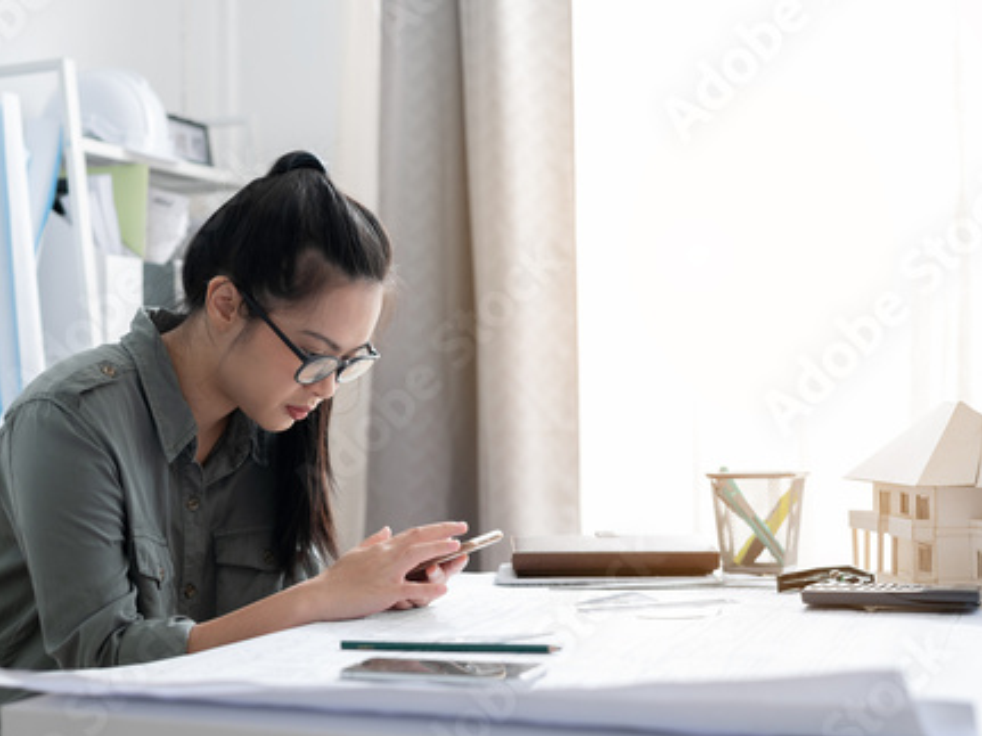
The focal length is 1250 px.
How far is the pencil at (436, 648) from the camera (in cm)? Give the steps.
Edges: (340, 645), (557, 650)
Physical size across the view: about 15.1 cm
Apparent size = sqrt((557 - 340)^2 + (650 - 645)^2) = 217 px
Distance from the camera = focal length * physical size / apparent size = 1250 * 15.1 / 217 = 87.0 cm
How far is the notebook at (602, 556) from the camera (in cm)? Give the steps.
Edges: (511, 556), (719, 556)
Physical size across the view: about 22.4 cm
Apparent size = 719 - 511 = 208 px
Distance from the camera = focal length * physical size / apparent size = 1250 * 22.4 / 208 = 134.6 cm
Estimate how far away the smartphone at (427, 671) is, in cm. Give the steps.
Edges: (341, 670), (534, 676)
Physical size across the view: about 11.8 cm
Apparent size = sqrt((534 - 341)^2 + (676 - 670)^2) = 193 px
Distance from the camera = focal length * physical size / apparent size = 1250 * 11.8 / 193 = 76.4 cm
